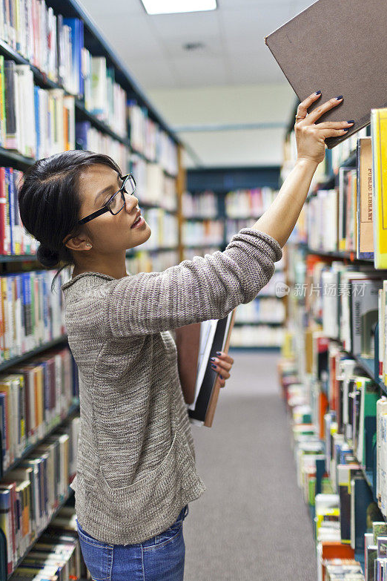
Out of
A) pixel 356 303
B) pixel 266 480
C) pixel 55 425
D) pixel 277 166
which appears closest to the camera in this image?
pixel 356 303

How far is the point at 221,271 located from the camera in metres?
0.83

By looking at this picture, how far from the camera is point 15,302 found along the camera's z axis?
1659 millimetres

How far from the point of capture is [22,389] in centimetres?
167

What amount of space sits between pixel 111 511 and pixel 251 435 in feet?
8.91

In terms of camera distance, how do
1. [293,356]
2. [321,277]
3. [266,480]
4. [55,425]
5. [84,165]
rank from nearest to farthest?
[84,165] → [55,425] → [321,277] → [266,480] → [293,356]

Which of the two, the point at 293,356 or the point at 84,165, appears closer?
the point at 84,165

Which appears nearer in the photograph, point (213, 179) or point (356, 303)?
point (356, 303)

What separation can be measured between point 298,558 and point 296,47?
196cm

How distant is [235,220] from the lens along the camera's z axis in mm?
6876

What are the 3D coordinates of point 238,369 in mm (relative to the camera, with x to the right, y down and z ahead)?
(473, 836, 5626)

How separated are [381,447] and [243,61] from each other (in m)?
3.69

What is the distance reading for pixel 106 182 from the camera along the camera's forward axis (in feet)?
3.27

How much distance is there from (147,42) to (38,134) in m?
2.43

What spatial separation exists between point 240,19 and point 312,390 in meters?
2.18

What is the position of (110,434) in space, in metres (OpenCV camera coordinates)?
(-0.16, 0.27, 1.01)

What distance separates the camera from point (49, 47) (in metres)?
1.87

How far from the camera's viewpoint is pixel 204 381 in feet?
4.30

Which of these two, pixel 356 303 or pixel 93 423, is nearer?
pixel 93 423

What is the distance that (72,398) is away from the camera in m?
2.21

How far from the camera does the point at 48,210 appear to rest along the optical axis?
0.98 m

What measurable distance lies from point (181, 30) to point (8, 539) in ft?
10.7

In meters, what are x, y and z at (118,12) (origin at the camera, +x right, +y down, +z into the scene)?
(-0.35, -1.32, 2.54)
